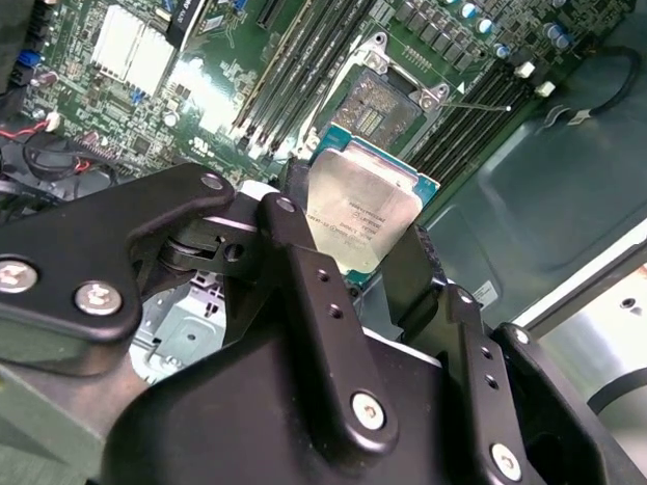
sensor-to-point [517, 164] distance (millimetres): 286
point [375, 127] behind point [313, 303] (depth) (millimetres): 220
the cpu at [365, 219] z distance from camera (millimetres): 153
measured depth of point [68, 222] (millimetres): 74
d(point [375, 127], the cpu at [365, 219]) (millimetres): 166
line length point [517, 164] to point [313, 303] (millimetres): 257
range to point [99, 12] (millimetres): 263
